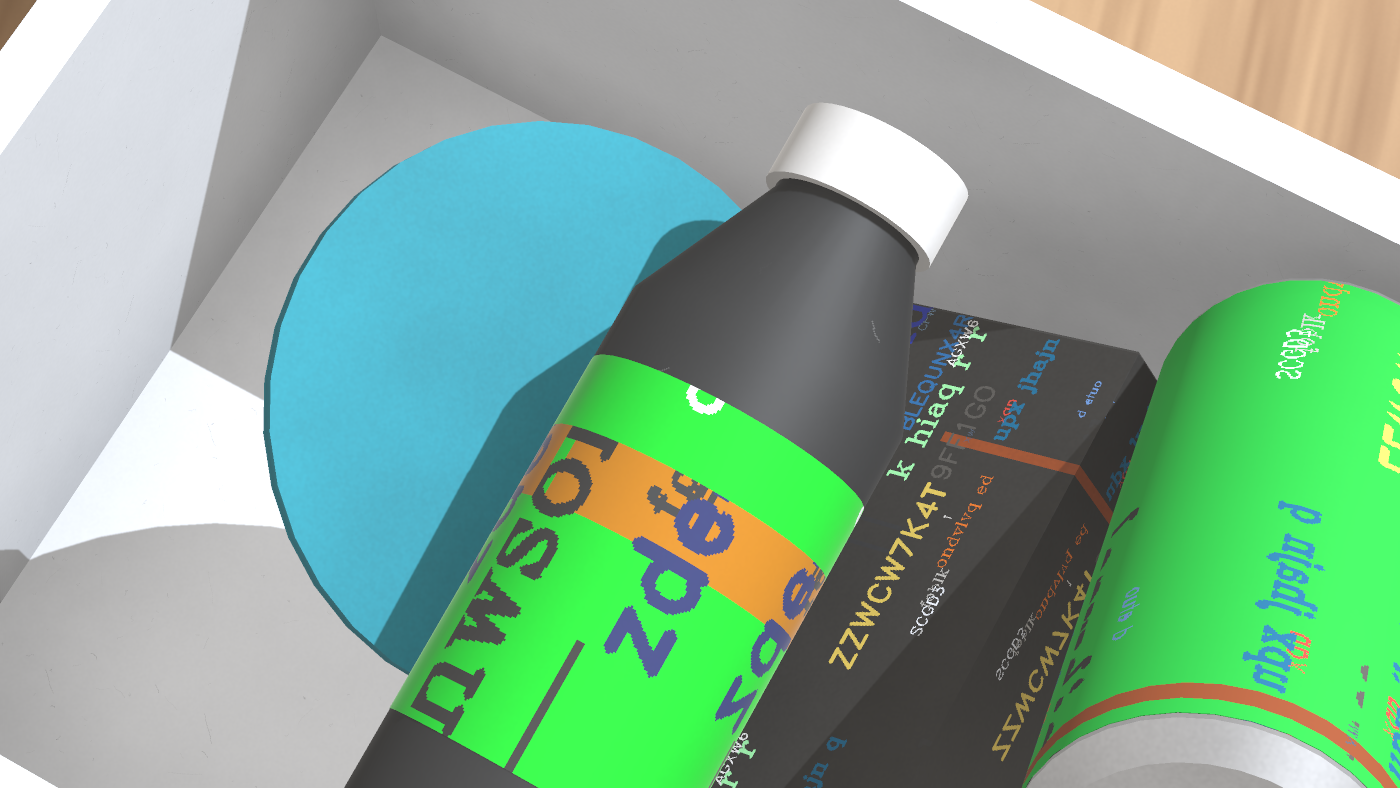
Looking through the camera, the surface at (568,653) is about 40 cm away.
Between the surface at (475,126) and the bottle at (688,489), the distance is 19 cm.
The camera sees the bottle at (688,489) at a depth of 40 cm.
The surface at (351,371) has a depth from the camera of 43 cm.
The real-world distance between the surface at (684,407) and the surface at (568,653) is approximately 4 cm.
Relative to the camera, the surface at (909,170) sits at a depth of 42 cm.
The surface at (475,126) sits 57 cm from the camera.
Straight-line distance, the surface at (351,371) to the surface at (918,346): 11 cm.
